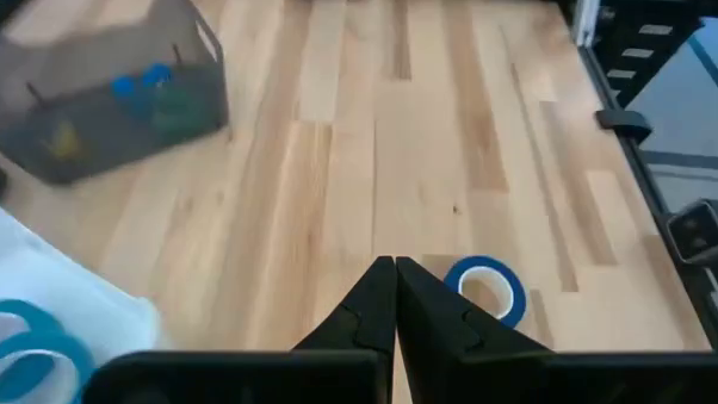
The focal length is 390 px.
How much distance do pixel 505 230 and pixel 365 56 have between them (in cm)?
27.5

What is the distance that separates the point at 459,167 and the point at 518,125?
0.331ft

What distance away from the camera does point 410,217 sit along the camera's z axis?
35.6 centimetres

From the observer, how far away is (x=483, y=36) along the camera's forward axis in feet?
1.737

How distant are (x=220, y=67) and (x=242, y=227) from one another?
0.141 m

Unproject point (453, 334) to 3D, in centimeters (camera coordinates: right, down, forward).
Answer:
(1.6, 2.2, 6.3)

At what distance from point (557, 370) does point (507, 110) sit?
18.00 inches

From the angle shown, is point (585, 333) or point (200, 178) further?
point (200, 178)

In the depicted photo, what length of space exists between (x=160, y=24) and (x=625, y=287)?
515 millimetres

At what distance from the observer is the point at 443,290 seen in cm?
8.2

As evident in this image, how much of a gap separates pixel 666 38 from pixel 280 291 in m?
0.731

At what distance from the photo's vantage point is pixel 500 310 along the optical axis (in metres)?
0.303

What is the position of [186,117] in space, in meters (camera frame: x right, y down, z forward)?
(-0.159, -0.078, 0.356)

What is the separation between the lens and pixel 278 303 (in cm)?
30.2

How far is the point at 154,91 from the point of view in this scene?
12.52 inches

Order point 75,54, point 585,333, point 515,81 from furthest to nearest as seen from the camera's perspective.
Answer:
point 515,81 → point 75,54 → point 585,333

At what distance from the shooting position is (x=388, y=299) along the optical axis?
77mm

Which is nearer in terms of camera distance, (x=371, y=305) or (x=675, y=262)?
(x=371, y=305)

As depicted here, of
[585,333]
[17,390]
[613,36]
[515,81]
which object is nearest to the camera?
[17,390]

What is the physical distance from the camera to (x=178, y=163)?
36.9 cm

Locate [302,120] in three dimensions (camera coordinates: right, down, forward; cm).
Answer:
(-6.0, -8.6, 41.3)

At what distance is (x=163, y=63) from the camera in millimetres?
430

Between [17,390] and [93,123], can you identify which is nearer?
[17,390]
